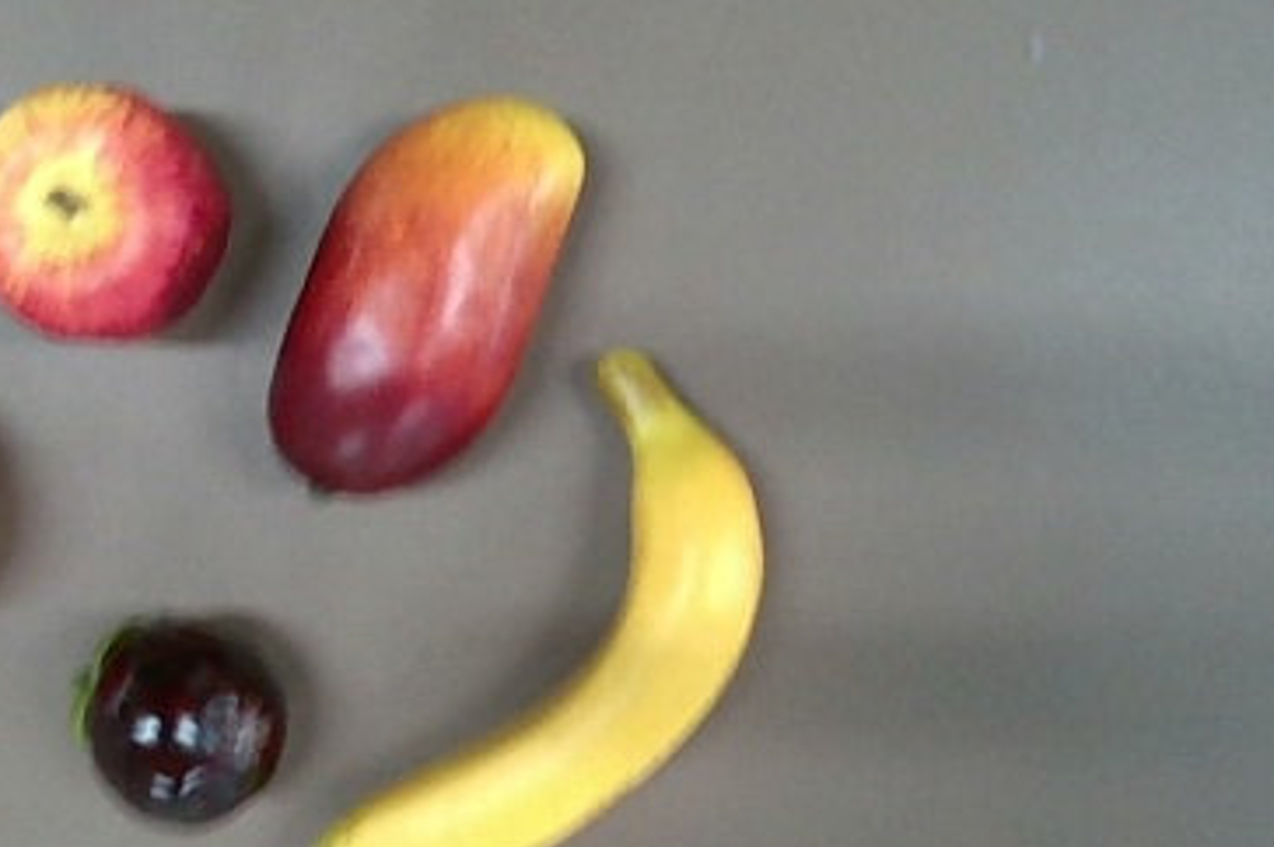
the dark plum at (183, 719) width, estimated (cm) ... 6
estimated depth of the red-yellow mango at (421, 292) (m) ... 0.36
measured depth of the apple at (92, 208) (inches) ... 14
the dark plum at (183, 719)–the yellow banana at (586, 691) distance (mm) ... 116
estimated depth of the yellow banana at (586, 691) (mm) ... 397
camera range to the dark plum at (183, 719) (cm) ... 39
